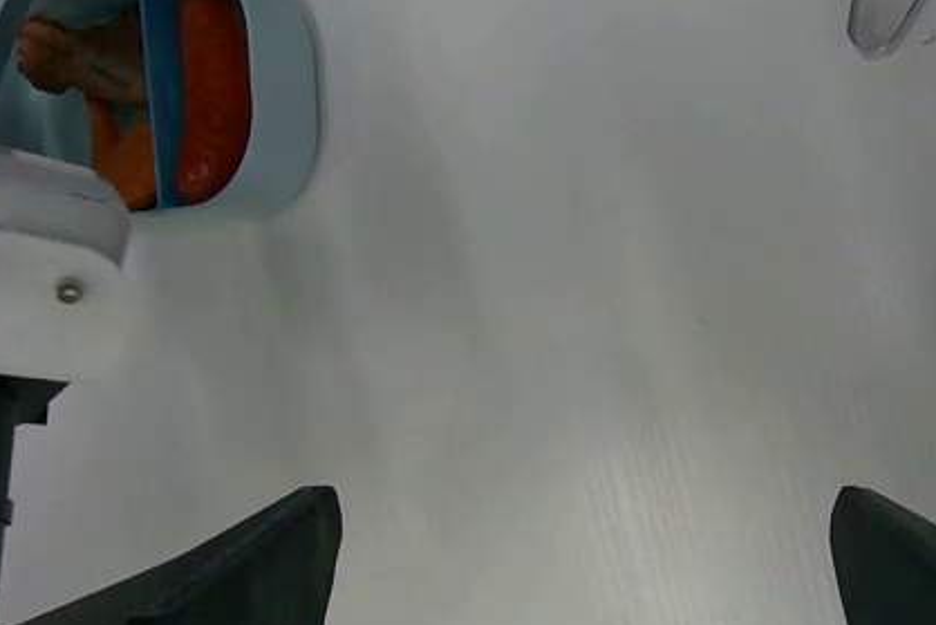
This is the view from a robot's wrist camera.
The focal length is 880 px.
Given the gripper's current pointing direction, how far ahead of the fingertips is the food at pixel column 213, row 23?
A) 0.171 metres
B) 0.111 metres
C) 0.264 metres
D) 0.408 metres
C) 0.264 metres

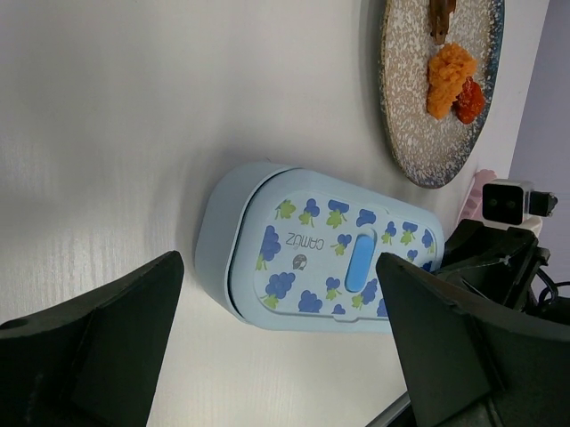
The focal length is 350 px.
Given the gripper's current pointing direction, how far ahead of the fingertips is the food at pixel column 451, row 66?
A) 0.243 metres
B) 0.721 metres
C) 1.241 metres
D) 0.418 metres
A) 0.243 metres

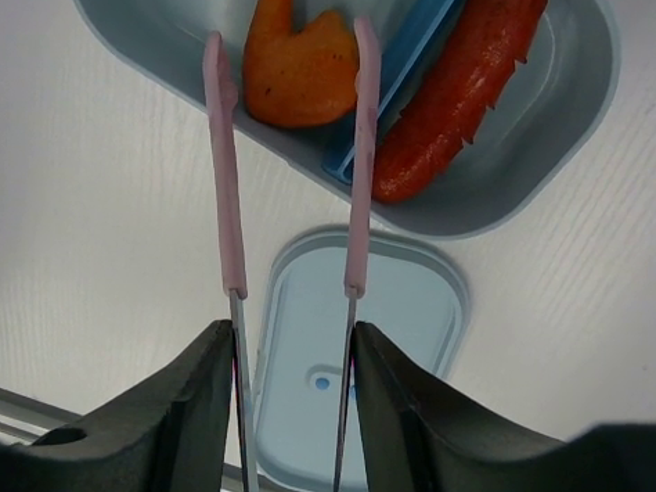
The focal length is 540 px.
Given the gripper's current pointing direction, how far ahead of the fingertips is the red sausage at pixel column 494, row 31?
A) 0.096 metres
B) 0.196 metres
A) 0.096 metres

